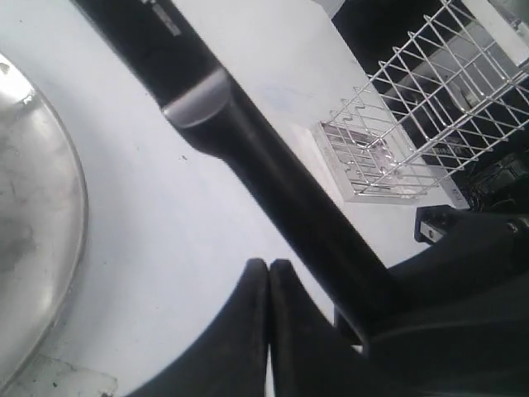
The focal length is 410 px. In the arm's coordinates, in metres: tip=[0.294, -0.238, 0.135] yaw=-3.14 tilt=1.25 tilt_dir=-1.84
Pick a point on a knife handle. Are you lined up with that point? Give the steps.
Knife handle: at (281, 198)
Where the gripper would land if lowered vertically: (268, 288)
Gap right in the image ~ -0.017 m, after correcting for the viewing angle (in raw pixels, the point is right of the landing spot)
Gap up in the image ~ 0.009 m
Image right, in the arm's axes = (cos(yaw), sin(yaw)) = (cos(-3.14), sin(-3.14)) = (-1.000, -0.002)
Image up, in the arm's axes = (-sin(yaw), cos(yaw)) = (0.002, -1.000)
Move = gap right * image right + gap up * image up = -0.017 * (-1.000, -0.002) + 0.009 * (0.002, -1.000) = (0.017, -0.009) m
Goal = tip + move = (0.294, -0.238) + (0.017, -0.009) = (0.311, -0.247) m
Distance to move = sqrt(0.017**2 + (-0.009)**2) = 0.019 m
Lined up (within 0.02 m)? 0.019 < 0.02, so yes
